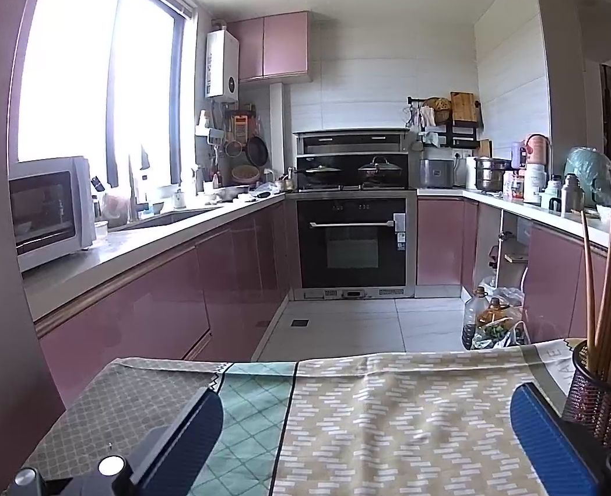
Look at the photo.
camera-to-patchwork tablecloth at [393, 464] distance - 243 millimetres
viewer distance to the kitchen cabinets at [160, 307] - 931 millimetres
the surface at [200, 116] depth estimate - 2315 millimetres
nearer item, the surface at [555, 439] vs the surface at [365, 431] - the surface at [555, 439]
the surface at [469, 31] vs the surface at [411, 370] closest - the surface at [411, 370]
